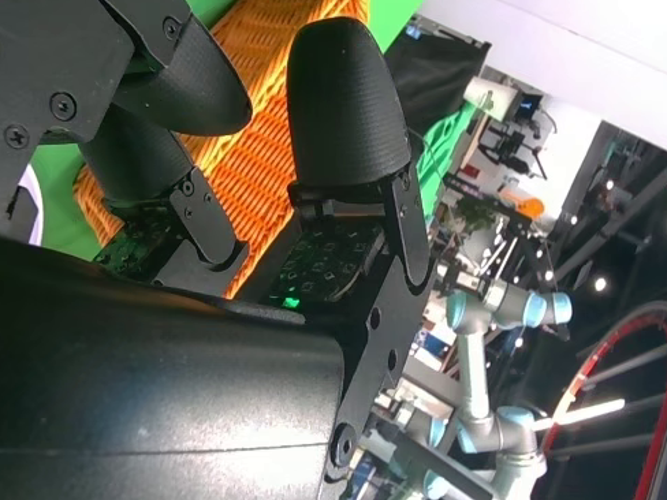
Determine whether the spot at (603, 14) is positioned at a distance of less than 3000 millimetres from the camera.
yes
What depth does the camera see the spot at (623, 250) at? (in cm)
516.4 centimetres.
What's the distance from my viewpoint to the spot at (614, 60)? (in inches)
About 93.5 inches.
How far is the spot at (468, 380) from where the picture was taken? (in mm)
1639 millimetres.
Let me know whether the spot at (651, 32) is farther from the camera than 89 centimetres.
yes
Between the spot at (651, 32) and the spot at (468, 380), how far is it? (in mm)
I'd say 1734 millimetres.
